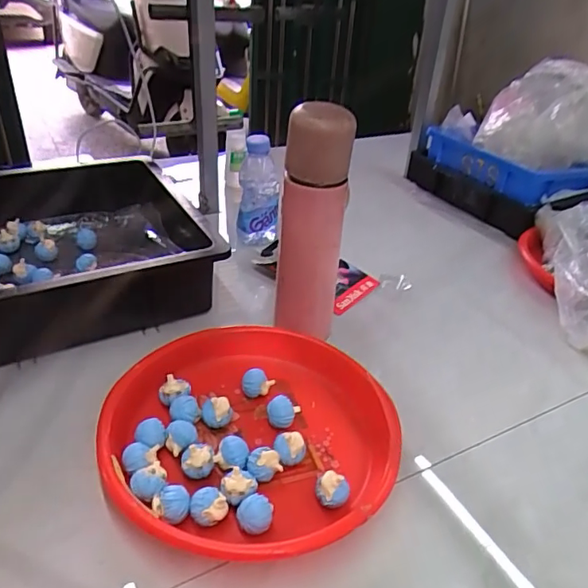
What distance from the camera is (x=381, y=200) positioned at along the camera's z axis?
0.943 m

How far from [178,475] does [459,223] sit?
0.629 metres

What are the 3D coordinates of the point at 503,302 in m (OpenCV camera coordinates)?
(0.286, 0.012, 0.721)

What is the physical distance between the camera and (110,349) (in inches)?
22.60

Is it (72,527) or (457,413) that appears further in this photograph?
(457,413)

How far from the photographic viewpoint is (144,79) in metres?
2.281

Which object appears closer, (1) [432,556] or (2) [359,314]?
(1) [432,556]

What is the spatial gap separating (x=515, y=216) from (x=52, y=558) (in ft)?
2.536

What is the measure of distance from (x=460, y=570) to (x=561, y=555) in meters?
0.088

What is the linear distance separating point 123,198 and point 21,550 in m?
0.514

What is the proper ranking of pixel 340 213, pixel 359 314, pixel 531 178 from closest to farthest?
pixel 340 213, pixel 359 314, pixel 531 178

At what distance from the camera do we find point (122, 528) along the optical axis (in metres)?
0.401

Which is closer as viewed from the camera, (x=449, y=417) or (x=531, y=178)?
(x=449, y=417)

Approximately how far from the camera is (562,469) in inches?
19.08

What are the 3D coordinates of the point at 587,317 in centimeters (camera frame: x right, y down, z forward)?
(33.9, 2.8, 60.8)

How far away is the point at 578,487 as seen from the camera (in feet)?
1.538

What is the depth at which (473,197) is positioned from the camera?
2.977ft

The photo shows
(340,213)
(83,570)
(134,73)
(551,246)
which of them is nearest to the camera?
(83,570)

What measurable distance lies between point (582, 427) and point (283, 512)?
31.6 centimetres

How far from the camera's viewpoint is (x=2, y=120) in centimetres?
168.2

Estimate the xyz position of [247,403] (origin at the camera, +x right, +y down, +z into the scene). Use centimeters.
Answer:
(-4.5, 10.6, 51.5)

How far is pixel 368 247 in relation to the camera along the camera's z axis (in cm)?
77.0

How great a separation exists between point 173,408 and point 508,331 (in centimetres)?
42.9
